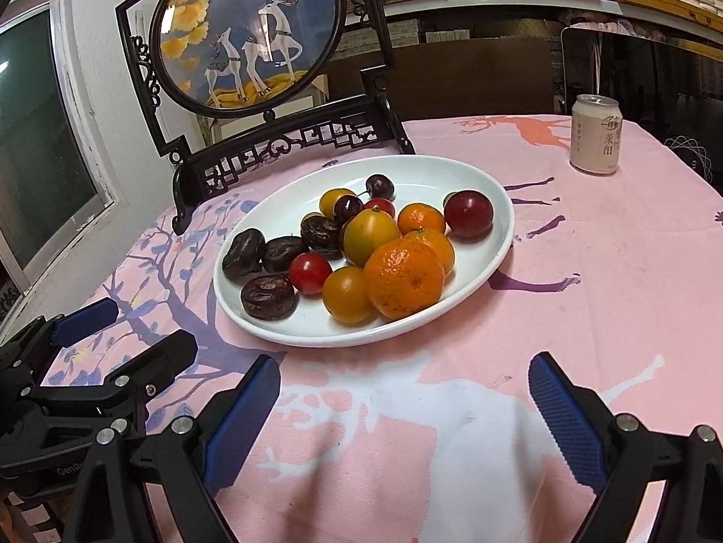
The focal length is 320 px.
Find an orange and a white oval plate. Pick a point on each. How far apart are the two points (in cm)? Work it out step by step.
Orange: at (404, 272), depth ≈ 16.9 cm
White oval plate: at (421, 177), depth ≈ 33.3 cm
Gap across the image ≈ 10.0 cm
Depth gap = 33.3 - 16.9 = 16.4 cm
Total distance = sqrt(gap across the image^2 + depth gap^2) = sqrt(10.0^2 + 16.4^2) = 19.2 cm
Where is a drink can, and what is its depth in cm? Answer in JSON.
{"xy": [598, 118], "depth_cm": 28.4}
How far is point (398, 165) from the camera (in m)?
0.347
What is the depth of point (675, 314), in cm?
16.3
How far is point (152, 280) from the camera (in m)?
0.322
